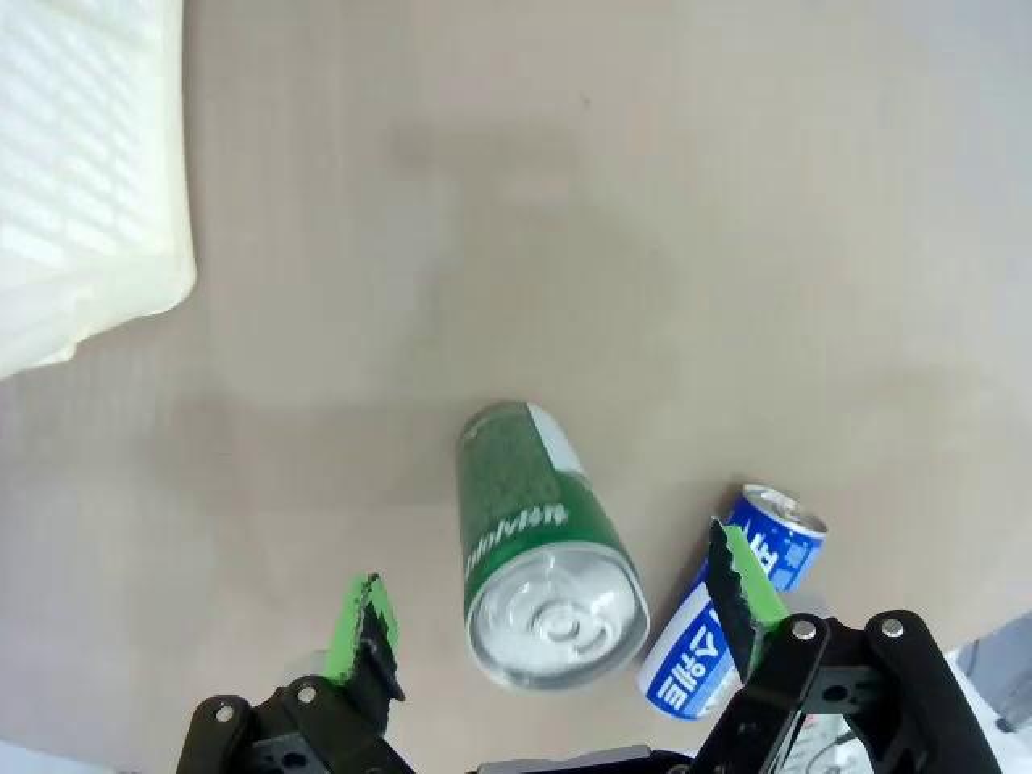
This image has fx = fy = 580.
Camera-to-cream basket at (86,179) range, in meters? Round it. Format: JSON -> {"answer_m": 0.14}
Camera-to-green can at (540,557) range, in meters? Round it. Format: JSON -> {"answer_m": 0.15}
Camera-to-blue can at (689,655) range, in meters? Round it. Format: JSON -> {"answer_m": 0.28}
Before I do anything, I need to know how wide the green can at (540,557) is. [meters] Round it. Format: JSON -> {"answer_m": 0.04}
